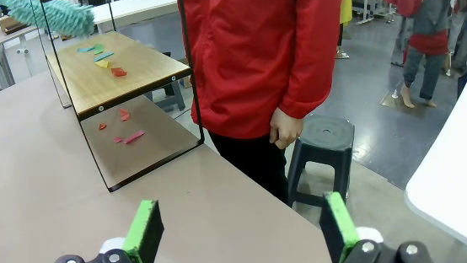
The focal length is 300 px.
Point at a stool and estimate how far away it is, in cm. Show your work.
Pixel: (326, 140)
Endpoints: (291, 159), (350, 166)
Size in pixels = √((350 - 291)² + (166 - 159)²) = 59 px
Physical size ≈ 26.8 cm
Depth = focal length × physical size / size in pixels = 300 × 26.8 / 59 = 136.3 cm
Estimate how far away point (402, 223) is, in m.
1.247
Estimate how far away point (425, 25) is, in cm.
180.2
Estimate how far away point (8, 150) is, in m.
0.610
